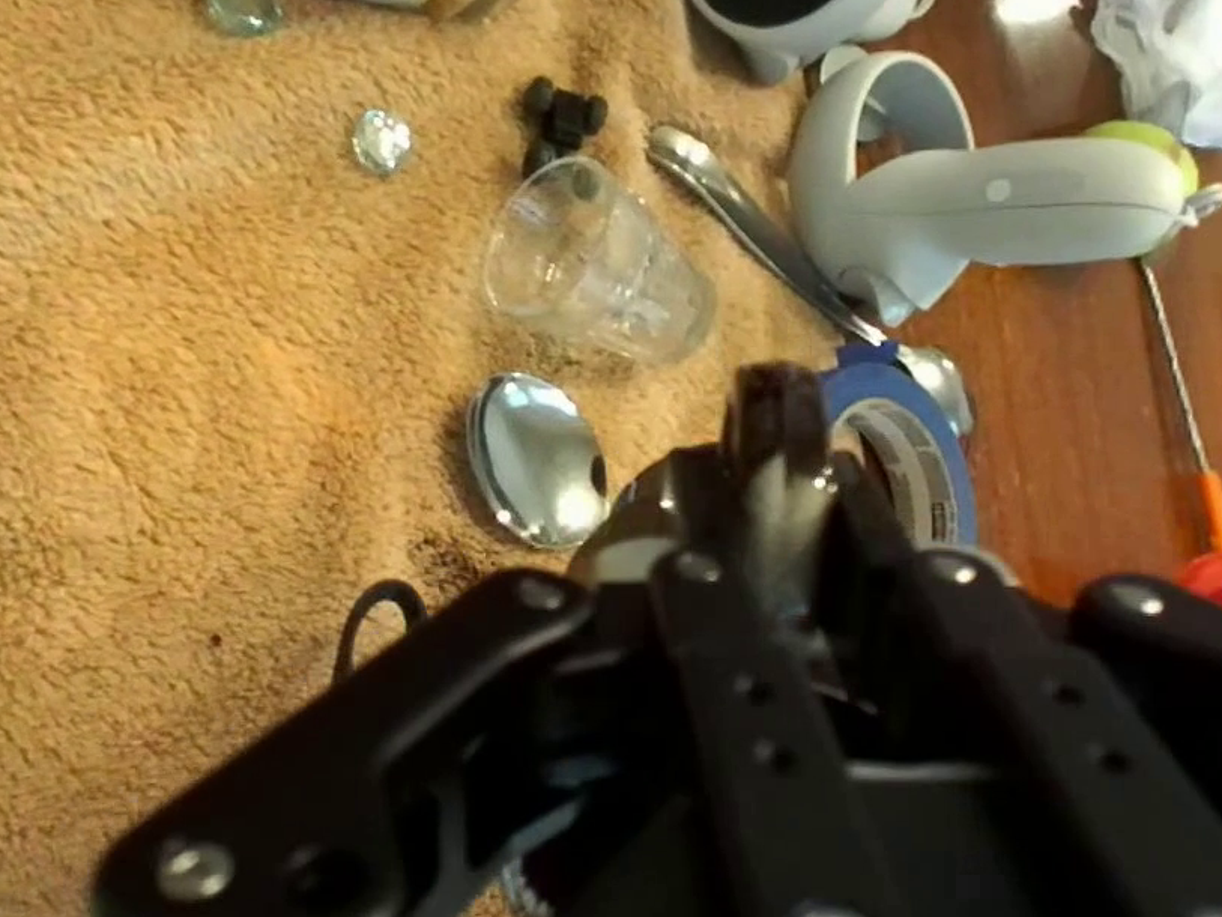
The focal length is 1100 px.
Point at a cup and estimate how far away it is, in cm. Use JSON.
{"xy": [589, 275], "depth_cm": 32.9}
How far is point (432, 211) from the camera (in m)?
0.325
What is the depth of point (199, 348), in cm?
28.2
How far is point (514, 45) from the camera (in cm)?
34.9
